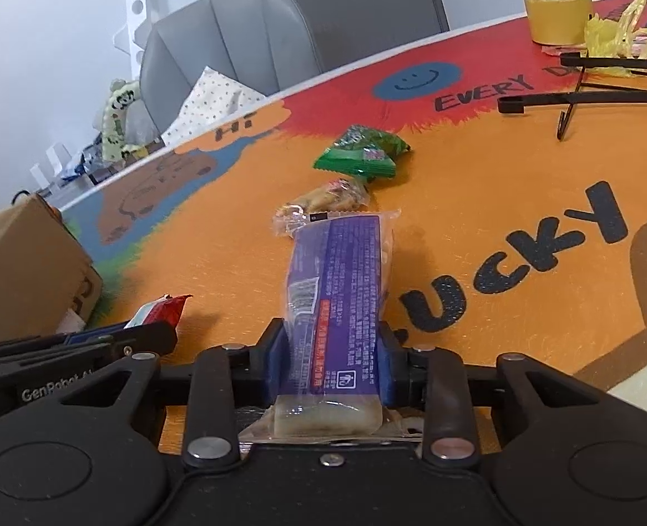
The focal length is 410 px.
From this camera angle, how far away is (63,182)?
5.813ft

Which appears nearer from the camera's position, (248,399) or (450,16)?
(248,399)

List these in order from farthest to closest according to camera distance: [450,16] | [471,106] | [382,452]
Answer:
[450,16] → [471,106] → [382,452]

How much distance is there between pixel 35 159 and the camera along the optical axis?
6.123 feet

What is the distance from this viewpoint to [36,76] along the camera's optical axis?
1.58 meters

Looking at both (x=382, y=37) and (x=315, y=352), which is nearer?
(x=315, y=352)

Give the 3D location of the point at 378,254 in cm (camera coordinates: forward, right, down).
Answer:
(15.8, 2.1, -0.3)

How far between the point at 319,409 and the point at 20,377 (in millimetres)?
100

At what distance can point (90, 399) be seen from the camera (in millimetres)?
77

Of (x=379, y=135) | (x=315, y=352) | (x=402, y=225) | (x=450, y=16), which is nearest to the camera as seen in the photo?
(x=315, y=352)

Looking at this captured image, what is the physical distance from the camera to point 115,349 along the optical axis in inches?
6.03

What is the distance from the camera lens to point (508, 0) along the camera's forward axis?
1.06m

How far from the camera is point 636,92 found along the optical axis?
23.3 cm

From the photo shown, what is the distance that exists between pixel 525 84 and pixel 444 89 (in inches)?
3.07

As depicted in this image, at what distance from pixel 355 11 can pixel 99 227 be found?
5.605 ft

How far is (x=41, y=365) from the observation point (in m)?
0.12

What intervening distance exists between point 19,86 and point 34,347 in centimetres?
221.2

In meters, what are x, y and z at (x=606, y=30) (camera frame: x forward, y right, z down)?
(0.265, 0.256, -0.204)

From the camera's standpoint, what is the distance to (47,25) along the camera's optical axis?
1432mm

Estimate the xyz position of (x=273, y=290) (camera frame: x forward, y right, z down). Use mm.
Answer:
(247, -30, 16)

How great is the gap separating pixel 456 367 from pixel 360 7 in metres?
1.96

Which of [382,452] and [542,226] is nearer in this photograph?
[382,452]

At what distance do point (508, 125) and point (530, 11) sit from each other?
20.2 cm
